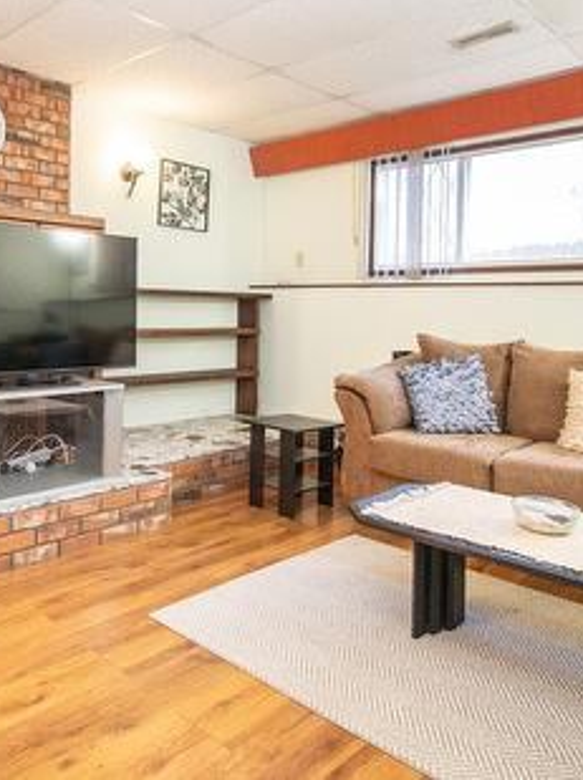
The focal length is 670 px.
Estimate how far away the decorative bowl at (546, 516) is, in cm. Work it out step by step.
Edges: (511, 503), (579, 518)
Physical span: about 21.3 cm
Span in pixels = sqrt((579 - 511)^2 + (518 - 503)^2) = 70 px
Depth = focal length * physical span / span in pixels = 670 * 21.3 / 70 = 203.9 cm
